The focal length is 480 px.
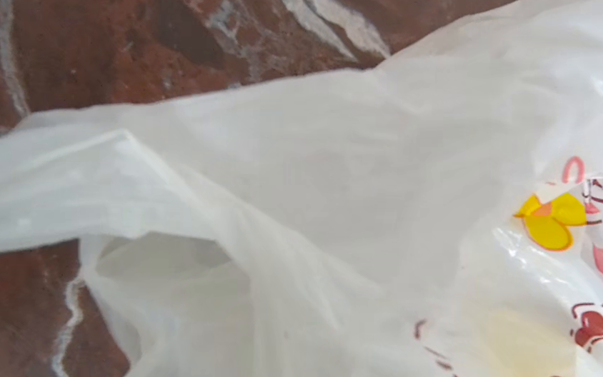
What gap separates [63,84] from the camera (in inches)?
5.51

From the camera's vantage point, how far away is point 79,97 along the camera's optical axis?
0.142 meters

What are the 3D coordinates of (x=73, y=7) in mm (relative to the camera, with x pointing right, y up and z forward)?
(-67, 49, 140)

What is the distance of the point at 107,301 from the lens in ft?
0.472

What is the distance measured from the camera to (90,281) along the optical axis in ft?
0.470

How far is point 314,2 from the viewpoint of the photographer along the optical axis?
18.1 cm

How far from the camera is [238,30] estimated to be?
6.57 inches

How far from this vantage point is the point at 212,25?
0.162 metres

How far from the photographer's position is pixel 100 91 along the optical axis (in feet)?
0.477

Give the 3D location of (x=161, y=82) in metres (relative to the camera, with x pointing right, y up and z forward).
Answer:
(-0.045, 0.031, 0.155)

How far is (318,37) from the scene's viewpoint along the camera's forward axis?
0.183 meters

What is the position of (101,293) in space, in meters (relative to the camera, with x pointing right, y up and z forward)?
(-0.062, -0.031, 0.143)
